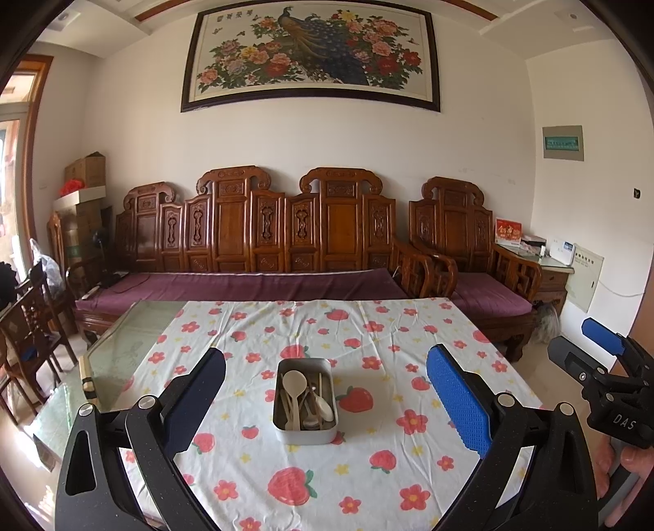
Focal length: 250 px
lens-to-point at [401, 274] distance (meters):
1.40
the point at [307, 263] camera depth (meters):
1.56
distance between the point at [401, 274] and the point at [210, 208] (meters):
1.26
the point at [473, 268] camera depth (meters):
1.59
camera depth of the point at [210, 208] (meters):
1.47
3D dist the point at [307, 263] to the point at [504, 134] (meters):
1.85
the point at [429, 97] depth from viewpoint (meters):
1.29
